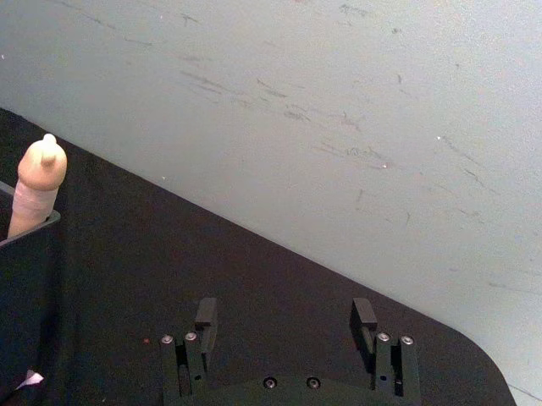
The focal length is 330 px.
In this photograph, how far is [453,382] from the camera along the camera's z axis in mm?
349

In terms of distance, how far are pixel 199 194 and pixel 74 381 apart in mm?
271

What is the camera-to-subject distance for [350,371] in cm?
31.8

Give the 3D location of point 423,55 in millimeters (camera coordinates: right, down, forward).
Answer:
(155, -148, 331)

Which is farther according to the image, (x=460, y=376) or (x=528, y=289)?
(x=528, y=289)

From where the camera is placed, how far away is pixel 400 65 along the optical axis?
33.9 cm

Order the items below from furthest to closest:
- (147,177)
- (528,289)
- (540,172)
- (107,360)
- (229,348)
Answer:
(147,177) → (528,289) → (540,172) → (229,348) → (107,360)

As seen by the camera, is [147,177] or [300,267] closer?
[300,267]

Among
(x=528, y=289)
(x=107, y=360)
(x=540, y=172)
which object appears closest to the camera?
(x=107, y=360)

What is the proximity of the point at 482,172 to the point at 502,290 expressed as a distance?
152 millimetres

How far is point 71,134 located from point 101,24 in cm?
16.3

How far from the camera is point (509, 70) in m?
0.316

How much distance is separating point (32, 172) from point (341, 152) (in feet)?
1.032

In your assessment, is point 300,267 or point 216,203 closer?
point 300,267

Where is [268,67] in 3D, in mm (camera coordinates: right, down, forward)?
(-1, -155, 377)

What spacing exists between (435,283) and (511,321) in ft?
0.331

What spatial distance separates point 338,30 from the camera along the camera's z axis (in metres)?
0.345

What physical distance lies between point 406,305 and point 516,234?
0.148m

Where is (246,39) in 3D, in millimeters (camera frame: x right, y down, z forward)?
(-26, -185, 373)

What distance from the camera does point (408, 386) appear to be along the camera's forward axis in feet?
0.377

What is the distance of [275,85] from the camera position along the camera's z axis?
0.382m

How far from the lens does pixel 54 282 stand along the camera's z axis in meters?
0.291

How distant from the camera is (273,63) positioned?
1.229 ft
